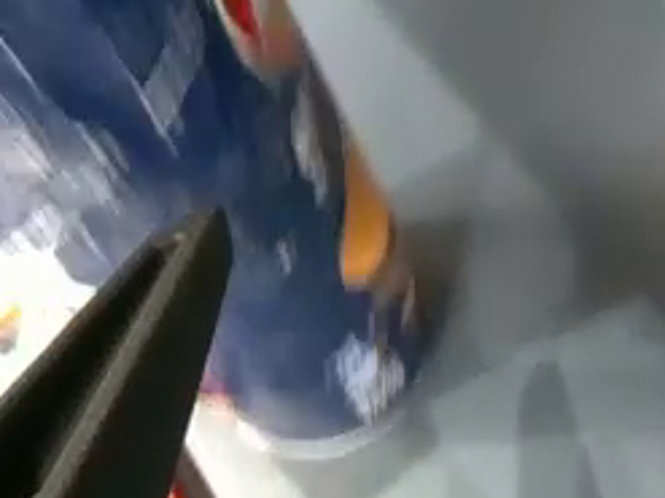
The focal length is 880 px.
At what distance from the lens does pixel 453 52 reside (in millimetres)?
312

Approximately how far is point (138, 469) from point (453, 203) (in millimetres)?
206

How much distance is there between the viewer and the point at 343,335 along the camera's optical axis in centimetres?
21.5

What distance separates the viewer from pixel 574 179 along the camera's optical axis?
0.280 m

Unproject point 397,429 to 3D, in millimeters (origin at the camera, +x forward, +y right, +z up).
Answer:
(262, 20, -53)

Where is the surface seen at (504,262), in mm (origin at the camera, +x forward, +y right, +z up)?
(275, 55, -4)

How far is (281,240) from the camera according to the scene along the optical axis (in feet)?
0.584

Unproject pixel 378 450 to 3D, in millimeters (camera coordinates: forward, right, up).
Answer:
(261, 14, -59)

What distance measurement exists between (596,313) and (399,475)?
7.6cm

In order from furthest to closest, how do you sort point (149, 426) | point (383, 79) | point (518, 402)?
point (383, 79) → point (518, 402) → point (149, 426)

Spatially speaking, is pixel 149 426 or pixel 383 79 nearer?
pixel 149 426

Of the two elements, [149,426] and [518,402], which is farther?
[518,402]

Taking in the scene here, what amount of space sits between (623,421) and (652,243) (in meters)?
0.058

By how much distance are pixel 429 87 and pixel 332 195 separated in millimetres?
136

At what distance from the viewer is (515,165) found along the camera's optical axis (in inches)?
11.33

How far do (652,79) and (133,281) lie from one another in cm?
23.1

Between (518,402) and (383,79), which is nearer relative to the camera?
(518,402)

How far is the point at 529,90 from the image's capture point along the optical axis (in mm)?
298

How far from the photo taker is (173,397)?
0.104 metres

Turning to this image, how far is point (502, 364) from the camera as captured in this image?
0.858ft

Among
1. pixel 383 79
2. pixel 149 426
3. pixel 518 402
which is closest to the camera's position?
pixel 149 426

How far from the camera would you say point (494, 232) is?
0.280 metres

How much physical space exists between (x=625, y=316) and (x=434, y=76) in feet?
0.362
